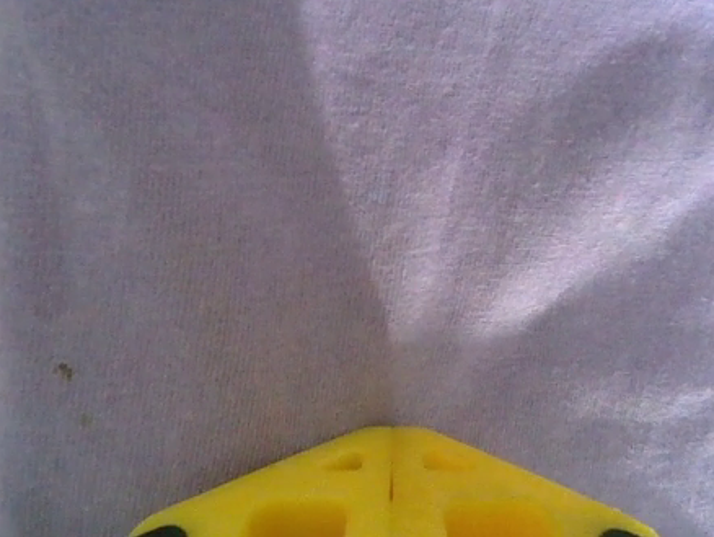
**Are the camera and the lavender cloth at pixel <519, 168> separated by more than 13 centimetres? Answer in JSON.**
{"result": false}

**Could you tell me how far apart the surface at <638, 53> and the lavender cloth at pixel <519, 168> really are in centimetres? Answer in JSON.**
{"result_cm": 2.8}

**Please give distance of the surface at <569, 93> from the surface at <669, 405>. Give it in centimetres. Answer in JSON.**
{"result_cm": 5.3}

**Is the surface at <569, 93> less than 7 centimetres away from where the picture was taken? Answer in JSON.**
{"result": false}

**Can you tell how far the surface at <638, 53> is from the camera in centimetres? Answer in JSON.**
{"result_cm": 9.6}

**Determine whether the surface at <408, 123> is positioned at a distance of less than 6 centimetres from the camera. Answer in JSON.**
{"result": false}

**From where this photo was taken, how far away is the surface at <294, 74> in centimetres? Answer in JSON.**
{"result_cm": 8.4}

